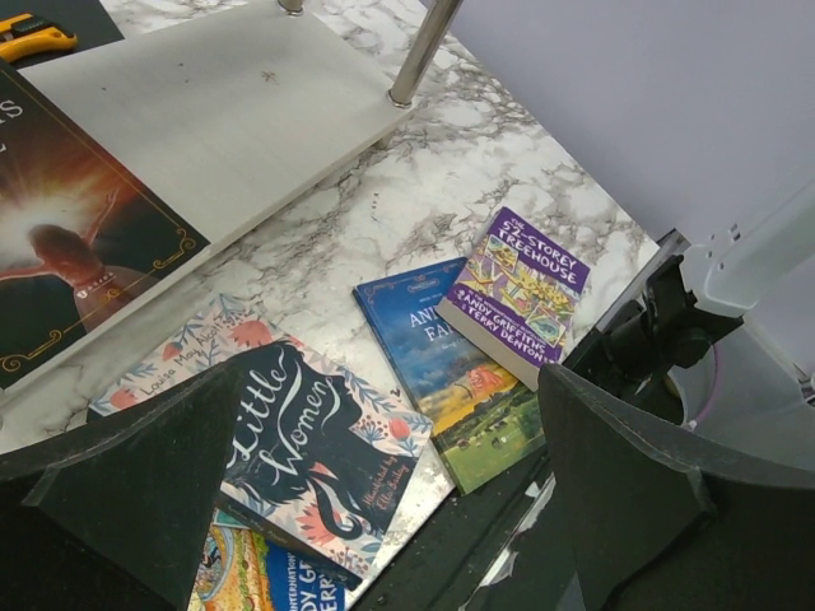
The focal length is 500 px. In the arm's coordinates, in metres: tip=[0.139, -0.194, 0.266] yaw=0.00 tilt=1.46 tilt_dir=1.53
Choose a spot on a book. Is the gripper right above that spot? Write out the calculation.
Book: pixel (485, 414)
Going straight down, the gripper lands at: (270, 507)
Offset right in the image ≈ 0.189 m
Offset up in the image ≈ 0.107 m
Image right, in the arm's axes = (cos(yaw), sin(yaw)) = (cos(0.00), sin(0.00)) = (1.000, 0.000)
Image up, in the arm's axes = (-sin(yaw), cos(yaw)) = (0.000, 1.000)
Move = offset right * image right + offset up * image up = 0.189 * (1.000, 0.000) + 0.107 * (0.000, 1.000) = (0.189, 0.107) m
Goal = tip + move = (0.139, -0.194) + (0.189, 0.107) = (0.328, -0.087) m
Distance to move = sqrt(0.189^2 + 0.107^2) = 0.217 m
Lined up (within 0.02 m)? 0.217 >= 0.02, so no
